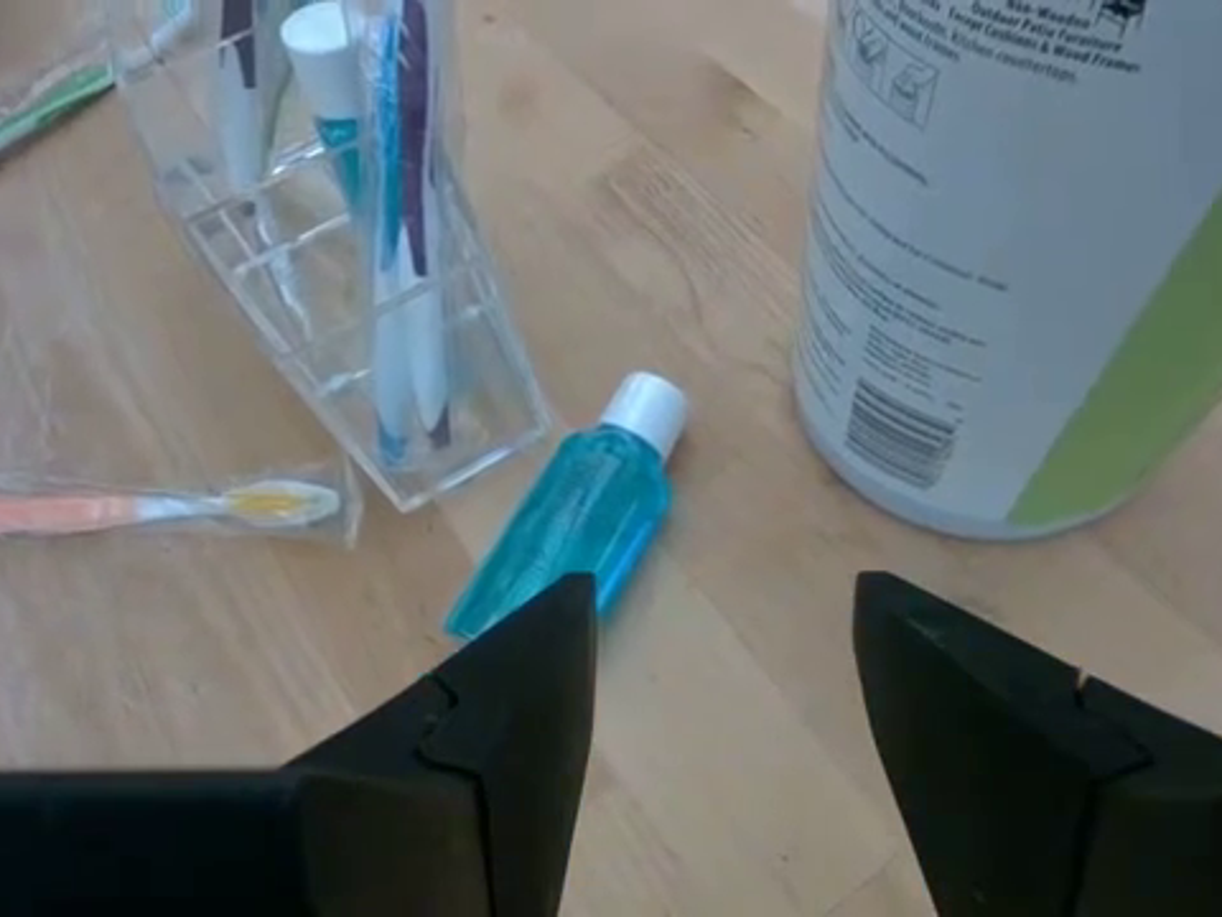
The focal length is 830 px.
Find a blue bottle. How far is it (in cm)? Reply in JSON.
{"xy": [586, 518], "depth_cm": 22.5}
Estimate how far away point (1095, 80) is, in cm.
10.1
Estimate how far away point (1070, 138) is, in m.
0.109
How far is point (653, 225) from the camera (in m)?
0.295
